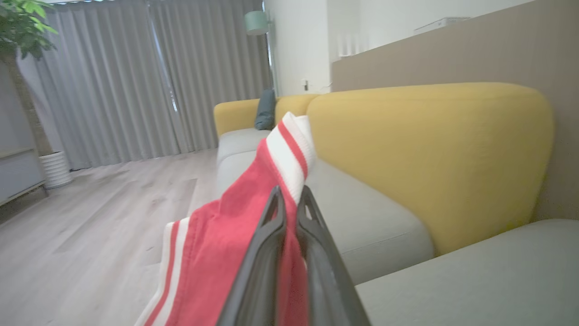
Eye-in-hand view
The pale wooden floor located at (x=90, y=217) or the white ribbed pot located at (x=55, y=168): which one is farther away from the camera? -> the white ribbed pot
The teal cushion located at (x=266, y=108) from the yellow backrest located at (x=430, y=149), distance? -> 1.90 m
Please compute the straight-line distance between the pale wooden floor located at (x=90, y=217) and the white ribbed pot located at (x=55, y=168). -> 1.39 m
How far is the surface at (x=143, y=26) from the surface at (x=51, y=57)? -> 1.21 m
